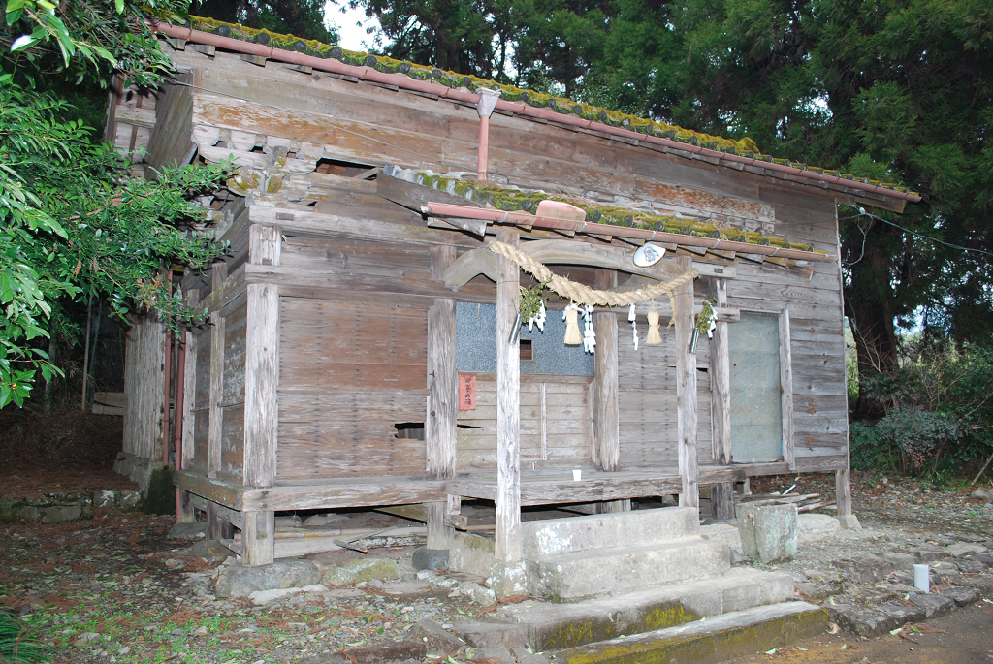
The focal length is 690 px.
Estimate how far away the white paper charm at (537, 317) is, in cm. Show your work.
Edge pixels: (544, 301), (539, 330)
Actual size ≈ 27.3 cm
Size in the image = sqrt((544 - 539)^2 + (330 - 301)^2) = 29 px
Distance = focal length * actual size / size in the image = 690 * 27.3 / 29 = 649.6 cm
